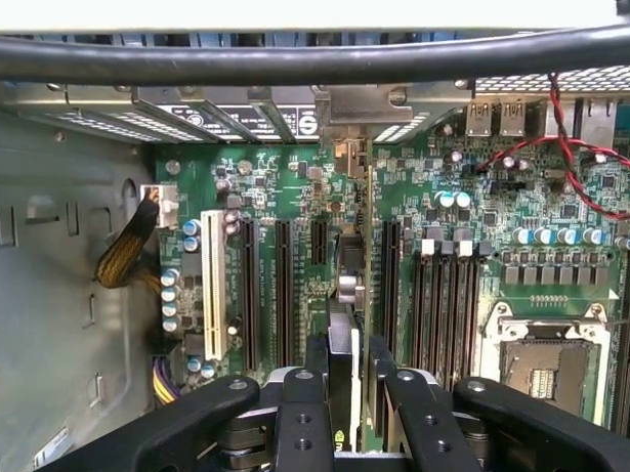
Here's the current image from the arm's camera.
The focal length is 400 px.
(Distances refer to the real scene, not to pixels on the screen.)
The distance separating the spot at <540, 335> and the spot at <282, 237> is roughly 16.4 centimeters.
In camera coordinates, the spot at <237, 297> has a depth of 23.9 centimeters.
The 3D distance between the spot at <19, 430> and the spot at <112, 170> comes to 11.9 centimeters.
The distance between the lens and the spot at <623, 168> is 22.7 centimeters.
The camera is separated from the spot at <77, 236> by 17.4 centimeters.
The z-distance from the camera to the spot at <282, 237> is 23.0 centimeters.
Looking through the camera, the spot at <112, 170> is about 20.1 centimeters away.
